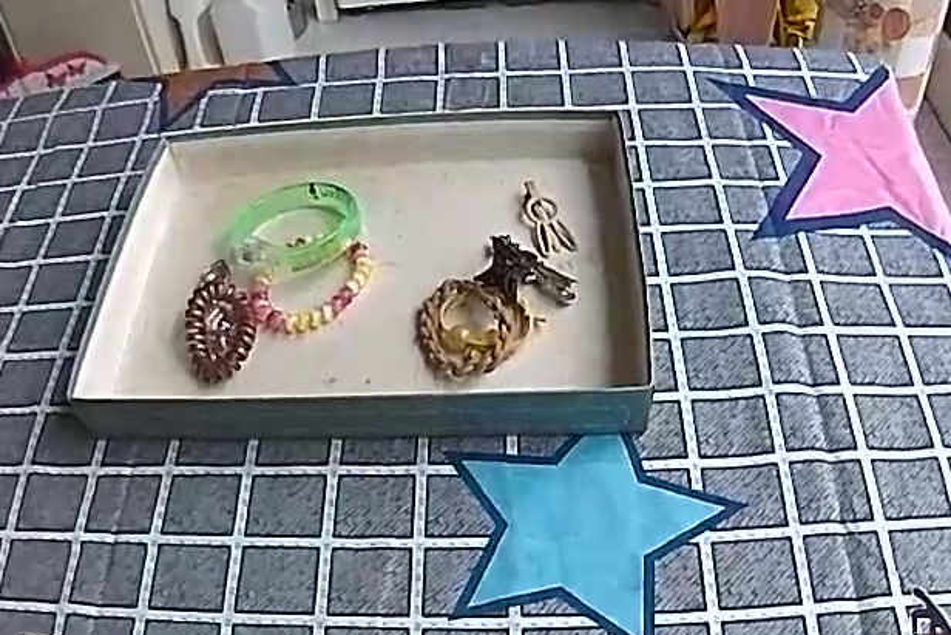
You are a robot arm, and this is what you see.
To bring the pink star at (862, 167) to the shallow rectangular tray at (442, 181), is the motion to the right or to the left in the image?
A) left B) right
A) left
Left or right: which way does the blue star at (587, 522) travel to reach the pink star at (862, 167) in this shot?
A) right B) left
A) right
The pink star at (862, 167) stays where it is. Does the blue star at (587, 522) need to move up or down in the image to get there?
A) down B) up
B) up
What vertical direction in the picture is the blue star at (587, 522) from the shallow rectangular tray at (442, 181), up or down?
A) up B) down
B) down
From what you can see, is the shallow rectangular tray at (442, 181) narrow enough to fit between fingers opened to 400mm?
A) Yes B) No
A) Yes
